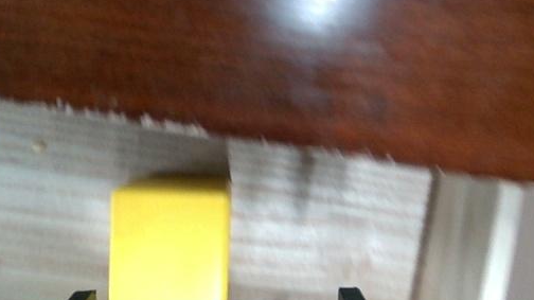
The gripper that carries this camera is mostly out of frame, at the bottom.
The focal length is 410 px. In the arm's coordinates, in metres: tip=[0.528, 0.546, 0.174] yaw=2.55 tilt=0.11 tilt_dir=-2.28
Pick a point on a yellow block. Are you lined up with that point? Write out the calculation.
Yellow block: at (168, 267)
Going straight down, the gripper lands at: (218, 290)
Gap right in the picture ≈ -0.021 m
Gap up in the picture ≈ 0.009 m
Picture right, in the arm's axes = (cos(yaw), sin(yaw)) = (cos(2.55), sin(2.55)) = (-0.830, 0.558)
Picture up, in the arm's axes = (-sin(yaw), cos(yaw)) = (-0.558, -0.830)
Move = gap right × picture right + gap up × picture up = -0.021 × (-0.830, 0.558) + 0.009 × (-0.558, -0.830) = (0.012, -0.019) m
Goal = tip + move = (0.528, 0.546) + (0.012, -0.019) = (0.540, 0.527) m
Distance to move = √(0.012² + (-0.019)²) = 0.022 m
Lined up (within 0.02 m)? 0.022 ≥ 0.02, so no
